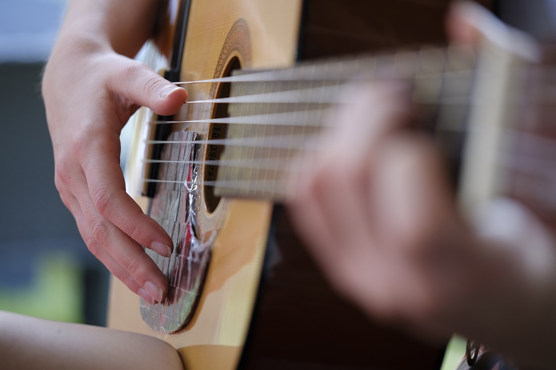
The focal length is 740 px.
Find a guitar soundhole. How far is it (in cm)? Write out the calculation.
Location: (217, 135)
Opposite edges: (207, 210), (232, 57)
Apparent span = √((232 - 207)² + (210 - 57)²) = 155 px
Real span ≈ 9.8 cm
Distance from the camera = focal length · real span / apparent span = 740 · 9.8 / 155 = 46.8 cm
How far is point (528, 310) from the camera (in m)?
0.294
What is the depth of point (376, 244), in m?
0.310
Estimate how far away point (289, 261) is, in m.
0.430
